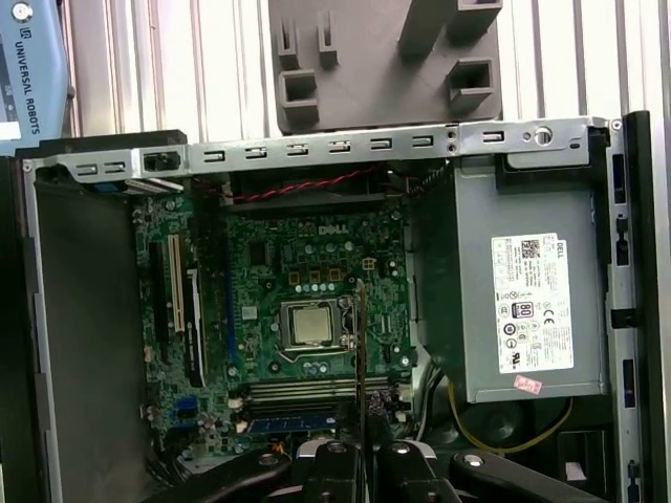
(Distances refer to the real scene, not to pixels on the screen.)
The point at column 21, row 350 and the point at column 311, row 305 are 21.2 cm apart.
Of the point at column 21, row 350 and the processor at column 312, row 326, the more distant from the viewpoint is the processor at column 312, row 326.
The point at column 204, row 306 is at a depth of 30.9 cm.
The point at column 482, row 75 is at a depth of 35.0 cm.
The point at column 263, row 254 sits 37.5 cm from the camera.
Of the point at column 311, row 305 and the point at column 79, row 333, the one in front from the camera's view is the point at column 79, row 333.
